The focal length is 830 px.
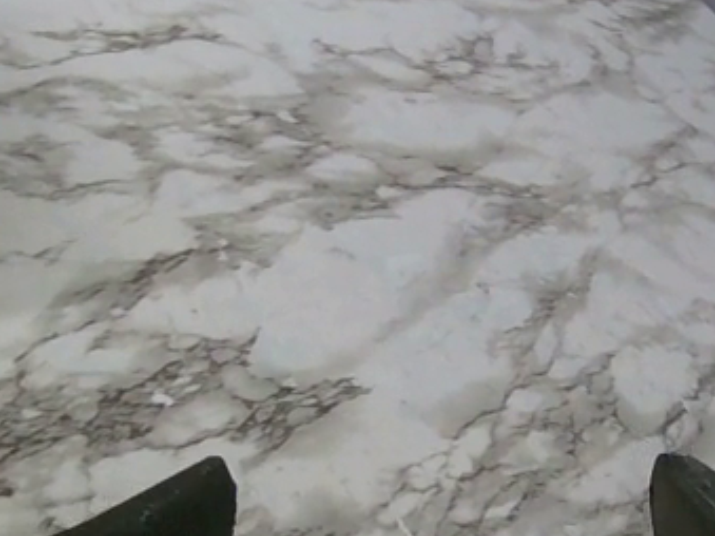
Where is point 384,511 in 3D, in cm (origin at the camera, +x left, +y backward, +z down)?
(-1.1, -34.7, 10.4)

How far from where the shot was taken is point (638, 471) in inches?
15.73

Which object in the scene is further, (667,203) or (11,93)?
(667,203)

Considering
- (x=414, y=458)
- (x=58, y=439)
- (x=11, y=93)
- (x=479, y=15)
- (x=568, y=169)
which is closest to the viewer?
(x=58, y=439)

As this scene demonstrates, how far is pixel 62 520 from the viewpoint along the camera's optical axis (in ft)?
1.02

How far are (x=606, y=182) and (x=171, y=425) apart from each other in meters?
0.34

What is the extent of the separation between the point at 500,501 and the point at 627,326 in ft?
0.52

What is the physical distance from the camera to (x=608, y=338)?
458 millimetres

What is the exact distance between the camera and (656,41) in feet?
2.37

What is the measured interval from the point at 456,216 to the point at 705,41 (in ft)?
1.37

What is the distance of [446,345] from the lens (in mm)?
420

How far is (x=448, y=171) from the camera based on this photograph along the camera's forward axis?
0.51 meters

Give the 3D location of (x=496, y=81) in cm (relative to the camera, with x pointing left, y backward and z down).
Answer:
(-9.9, -59.6, -13.1)

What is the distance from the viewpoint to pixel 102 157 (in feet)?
1.43

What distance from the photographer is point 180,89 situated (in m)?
0.49

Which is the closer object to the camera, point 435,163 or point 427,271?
point 427,271

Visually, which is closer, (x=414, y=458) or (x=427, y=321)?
(x=414, y=458)

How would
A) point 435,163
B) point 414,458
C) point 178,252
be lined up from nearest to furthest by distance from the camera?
1. point 414,458
2. point 178,252
3. point 435,163

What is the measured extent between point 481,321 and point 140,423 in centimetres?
18.2

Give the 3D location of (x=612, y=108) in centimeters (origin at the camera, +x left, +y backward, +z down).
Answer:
(-19.3, -62.4, -12.1)

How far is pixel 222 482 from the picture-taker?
14.2 centimetres

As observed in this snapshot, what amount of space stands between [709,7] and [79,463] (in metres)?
0.74

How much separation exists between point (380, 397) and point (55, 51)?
256 mm
